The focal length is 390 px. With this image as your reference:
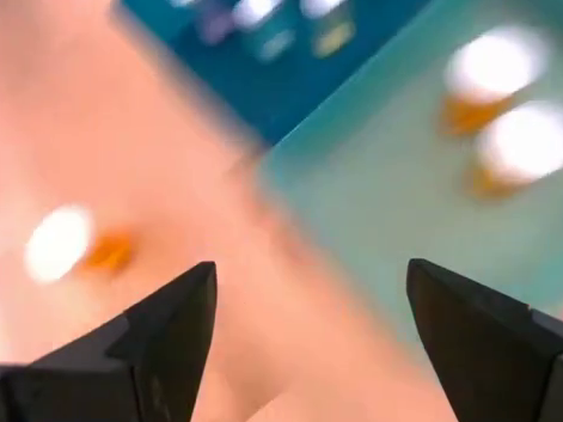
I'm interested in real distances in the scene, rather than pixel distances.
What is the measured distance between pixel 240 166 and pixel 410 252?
156 millimetres

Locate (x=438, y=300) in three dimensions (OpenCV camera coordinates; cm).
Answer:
(3.7, 2.1, 9.0)

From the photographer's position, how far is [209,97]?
0.357 meters

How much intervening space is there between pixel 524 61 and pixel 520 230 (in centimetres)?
11.7

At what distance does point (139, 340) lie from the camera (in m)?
0.063

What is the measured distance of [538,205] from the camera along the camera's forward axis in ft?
0.932

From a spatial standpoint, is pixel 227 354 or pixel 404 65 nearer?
pixel 227 354

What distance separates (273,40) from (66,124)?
8.52 inches

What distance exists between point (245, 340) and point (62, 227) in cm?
15.8

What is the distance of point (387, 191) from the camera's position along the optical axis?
1.006ft

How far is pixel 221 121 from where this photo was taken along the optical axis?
0.349 m

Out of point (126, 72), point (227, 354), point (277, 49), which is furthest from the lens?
point (126, 72)

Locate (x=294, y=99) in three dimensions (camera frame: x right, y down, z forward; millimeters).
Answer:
(12, -97, 340)

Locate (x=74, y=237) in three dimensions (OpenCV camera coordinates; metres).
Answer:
(-0.147, 0.019, 0.275)

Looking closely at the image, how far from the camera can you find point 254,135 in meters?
0.340

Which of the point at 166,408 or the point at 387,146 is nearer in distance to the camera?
the point at 166,408

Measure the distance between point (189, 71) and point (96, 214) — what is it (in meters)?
0.158

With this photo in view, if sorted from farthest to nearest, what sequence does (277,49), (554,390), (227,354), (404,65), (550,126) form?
(277,49) > (404,65) > (227,354) > (550,126) > (554,390)

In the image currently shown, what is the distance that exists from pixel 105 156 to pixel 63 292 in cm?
12.8

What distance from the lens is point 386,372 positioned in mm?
279

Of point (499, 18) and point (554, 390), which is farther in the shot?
point (499, 18)

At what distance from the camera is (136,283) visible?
0.329m

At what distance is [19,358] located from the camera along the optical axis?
1.090ft
